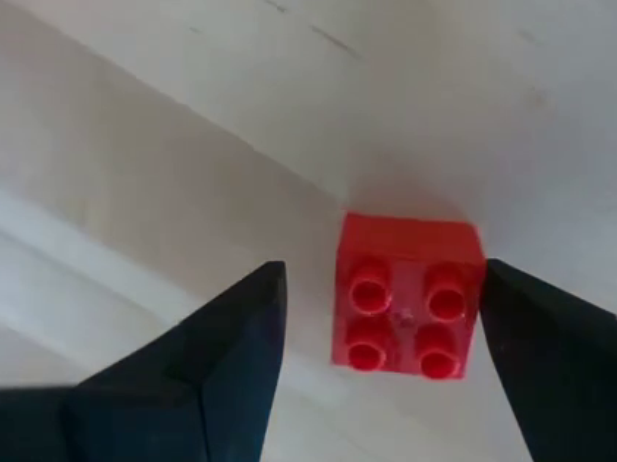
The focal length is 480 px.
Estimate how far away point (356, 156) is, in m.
0.115
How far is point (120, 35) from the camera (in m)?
0.112
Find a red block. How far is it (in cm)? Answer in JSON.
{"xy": [411, 261], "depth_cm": 10.0}
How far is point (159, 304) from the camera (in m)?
0.141
